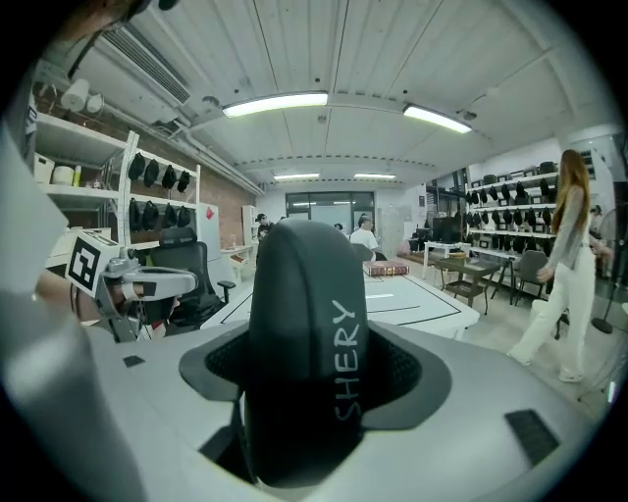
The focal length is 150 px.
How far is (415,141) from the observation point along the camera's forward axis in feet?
7.673

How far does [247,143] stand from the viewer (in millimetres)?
2499

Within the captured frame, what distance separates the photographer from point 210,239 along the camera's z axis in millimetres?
1953

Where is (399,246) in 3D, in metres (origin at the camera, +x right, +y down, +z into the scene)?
(3.079, -0.083, 4.868)

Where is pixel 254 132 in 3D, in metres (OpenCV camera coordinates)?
(-1.079, -2.120, 2.184)

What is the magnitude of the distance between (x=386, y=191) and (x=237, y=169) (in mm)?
4767

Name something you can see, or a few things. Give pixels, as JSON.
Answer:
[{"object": "case", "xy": [300, 343]}]

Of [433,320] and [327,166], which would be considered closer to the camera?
[433,320]

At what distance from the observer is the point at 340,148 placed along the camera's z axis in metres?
2.954

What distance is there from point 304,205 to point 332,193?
102.9 cm

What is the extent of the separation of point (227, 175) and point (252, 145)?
963 mm

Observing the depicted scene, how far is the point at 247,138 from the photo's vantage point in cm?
234.0

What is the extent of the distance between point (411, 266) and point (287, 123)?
14.570ft

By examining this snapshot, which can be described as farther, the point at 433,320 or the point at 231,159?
the point at 231,159

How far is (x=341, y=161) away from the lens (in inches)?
132.47

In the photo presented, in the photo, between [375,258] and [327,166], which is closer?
[375,258]

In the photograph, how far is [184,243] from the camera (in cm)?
111.3

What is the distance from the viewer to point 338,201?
193.21 inches
